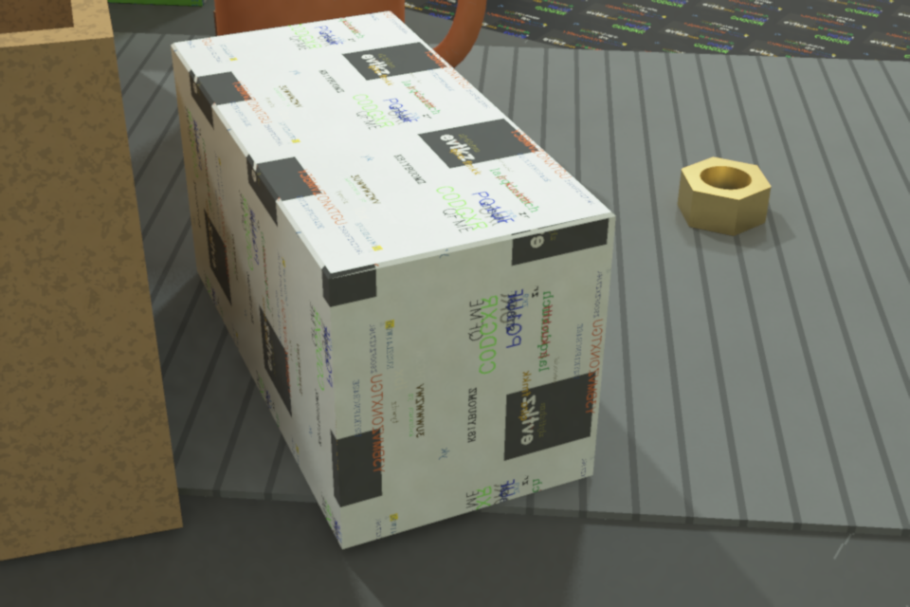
Of the two, the nut located at (x=723, y=196) and the box located at (x=394, y=269), the one nearest the camera is the box.
Point (x=40, y=28) lies at roughly 524 millimetres from the camera.
Going straight from the box located at (x=394, y=269) to the nut located at (x=723, y=196) covers 181 millimetres.
